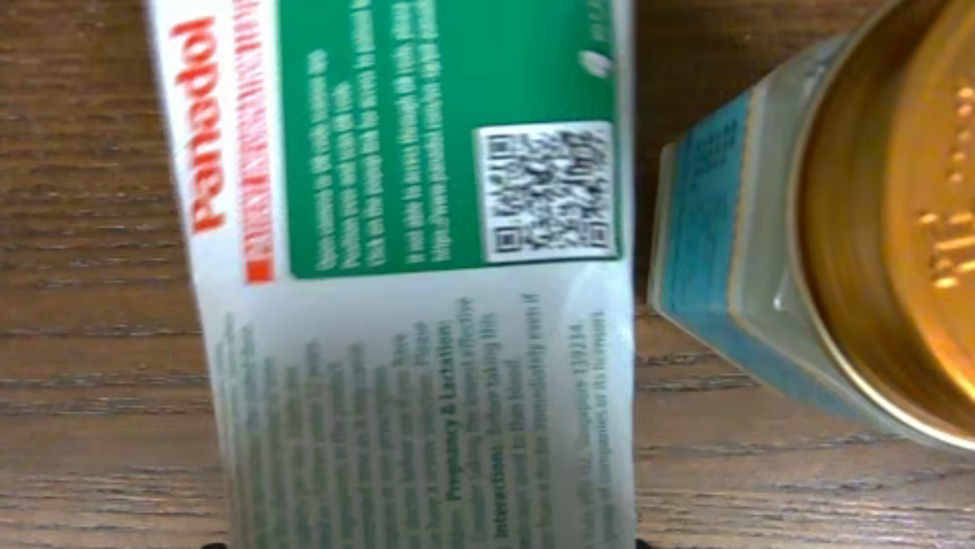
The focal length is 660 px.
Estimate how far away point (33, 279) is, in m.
0.100
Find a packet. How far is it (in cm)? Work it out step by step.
Position in the image: (398, 112)
Edges: (207, 346), (631, 336)
Apparent size = sqrt((631 - 207)**2 + (346 - 336)**2) = 424 px
True size ~ 4.3 cm
Distance from the camera = focal length * true size / apparent size = 660 * 4.3 / 424 = 6.7 cm
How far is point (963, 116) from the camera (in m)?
0.042
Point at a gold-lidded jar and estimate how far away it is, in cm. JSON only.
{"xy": [933, 192], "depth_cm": 4.3}
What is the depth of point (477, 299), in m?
0.064
